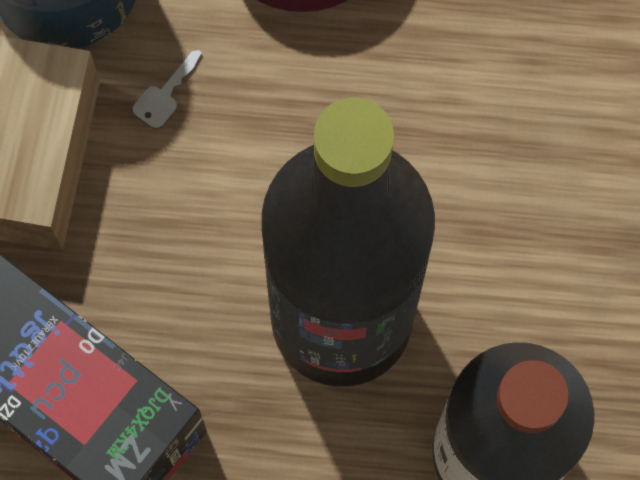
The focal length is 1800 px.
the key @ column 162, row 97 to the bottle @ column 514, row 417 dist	31.3 cm.
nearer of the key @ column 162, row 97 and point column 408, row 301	Point column 408, row 301.
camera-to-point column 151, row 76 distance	100.1 cm.
